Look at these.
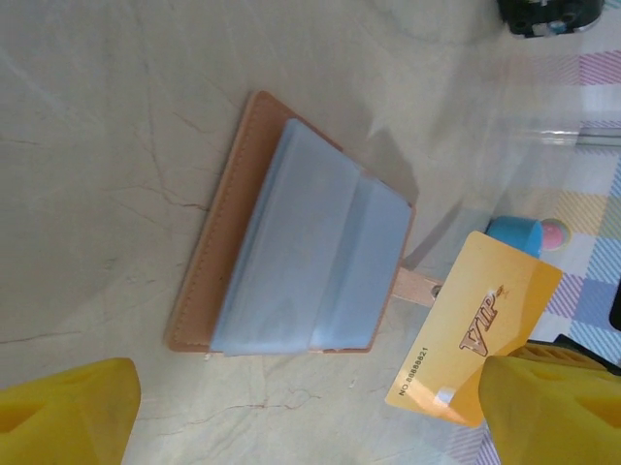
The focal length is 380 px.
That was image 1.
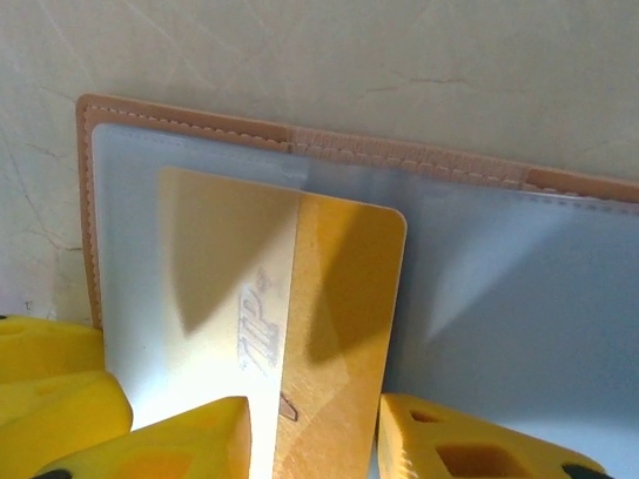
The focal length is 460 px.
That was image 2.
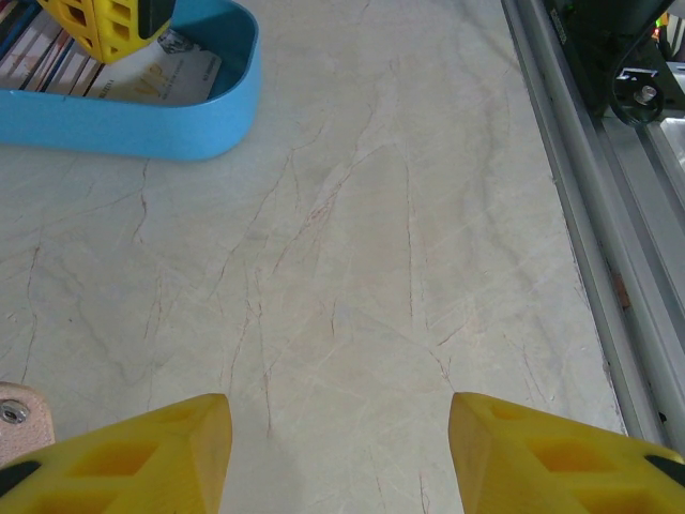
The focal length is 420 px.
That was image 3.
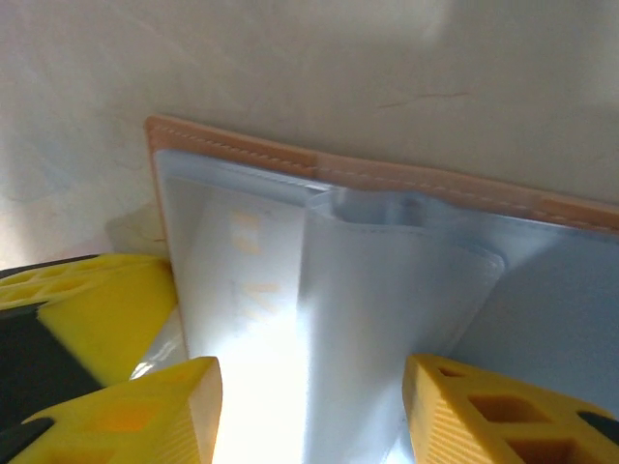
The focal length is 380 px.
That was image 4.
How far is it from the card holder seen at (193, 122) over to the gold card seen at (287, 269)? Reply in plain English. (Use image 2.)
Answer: The actual distance between the card holder seen at (193, 122) and the gold card seen at (287, 269) is close to 0.042 m.
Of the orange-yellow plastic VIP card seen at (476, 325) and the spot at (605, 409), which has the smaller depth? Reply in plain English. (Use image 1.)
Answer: For the orange-yellow plastic VIP card seen at (476, 325) versus the spot at (605, 409), closer to the camera is the spot at (605, 409).
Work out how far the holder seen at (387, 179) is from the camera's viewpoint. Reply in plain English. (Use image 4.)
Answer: The camera depth at the holder seen at (387, 179) is 0.081 m.
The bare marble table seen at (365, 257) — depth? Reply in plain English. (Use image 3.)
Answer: Measured from the camera, the bare marble table seen at (365, 257) is 0.219 m away.
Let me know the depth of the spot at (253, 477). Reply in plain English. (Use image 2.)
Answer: Measured from the camera, the spot at (253, 477) is 0.107 m away.
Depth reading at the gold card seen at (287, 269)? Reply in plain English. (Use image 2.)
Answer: From the lens, the gold card seen at (287, 269) is about 0.089 m away.
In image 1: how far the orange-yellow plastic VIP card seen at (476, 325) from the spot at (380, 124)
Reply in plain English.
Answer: The spot at (380, 124) lies at a distance from the orange-yellow plastic VIP card seen at (476, 325) of about 0.119 m.
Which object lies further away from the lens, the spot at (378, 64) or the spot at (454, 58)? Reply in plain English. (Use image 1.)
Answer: Checking the spot at (378, 64) against the spot at (454, 58), the farther from the camera turns out to be the spot at (454, 58).
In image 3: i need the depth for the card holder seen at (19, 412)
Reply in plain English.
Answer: The card holder seen at (19, 412) appears at a camera distance of 0.146 m.
